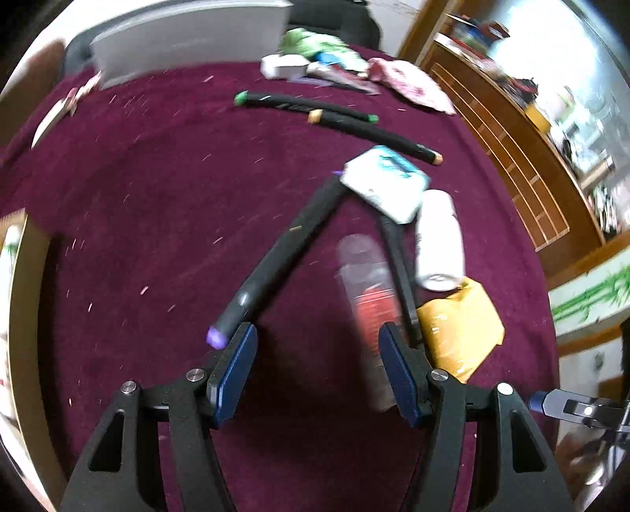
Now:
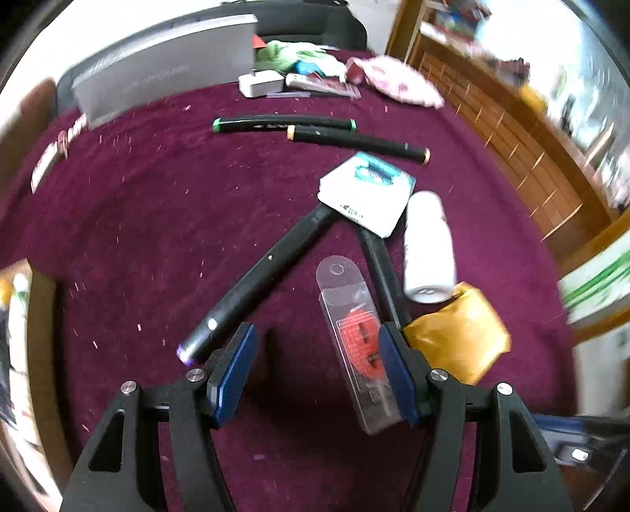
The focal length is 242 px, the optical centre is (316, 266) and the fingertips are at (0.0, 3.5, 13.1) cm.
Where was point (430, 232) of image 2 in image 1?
[442, 226]
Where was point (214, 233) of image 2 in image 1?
[232, 203]
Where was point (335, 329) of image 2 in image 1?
[354, 305]
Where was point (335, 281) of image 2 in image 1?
[356, 258]
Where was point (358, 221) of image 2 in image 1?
[379, 206]
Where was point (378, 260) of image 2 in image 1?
[394, 245]
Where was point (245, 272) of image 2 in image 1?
[271, 246]
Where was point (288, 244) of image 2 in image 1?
[311, 221]
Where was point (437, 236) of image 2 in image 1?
[448, 229]
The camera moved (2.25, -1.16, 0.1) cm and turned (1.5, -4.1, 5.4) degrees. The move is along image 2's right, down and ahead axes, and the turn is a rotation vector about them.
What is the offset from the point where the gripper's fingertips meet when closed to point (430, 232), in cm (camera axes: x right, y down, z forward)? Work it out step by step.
In image 1: (442, 226)
Lens distortion: too large to triangulate
Depth ≈ 15.0 cm
Right of the camera ≈ 7.8 cm
Down from the camera ≈ -2.3 cm
From the fingertips = (right, down, depth) - fingertips = (7.8, -2.3, 15.0) - (0.0, 3.5, 13.1) = (7.8, -5.8, 1.9) cm
Between the fingers? no
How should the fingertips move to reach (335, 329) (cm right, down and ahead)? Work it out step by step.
In image 1: (354, 305)
Lens distortion: small
Without the rotation = (354, 305) rotated by (-1.5, 4.1, -5.4) degrees = (376, 307)
Disparity in x = 376 - 335 = 41 px
Pixels from centre = 376 - 316 = 60 px
Depth = (focal length · move right - pixels from centre · move ahead) / disparity = (242 · 2.25 - 60 · 0.1) / 41 = (544.5 - 6) / 41 = 538.5 / 41 = 13.1 cm
Right of the camera = (x - centre x) · depth / focal length = (335 - 316) · 13.1 / 242 = 1.0 cm
Down from the camera = (y - centre y) · depth / focal length = (329 - 266) · 13.1 / 242 = 3.4 cm
From the fingertips = (right, down, depth) - fingertips = (1.0, 3.4, 13.1) - (0.0, 3.5, 13.1) = (1.0, -0.1, 0.0) cm
Between the fingers? yes
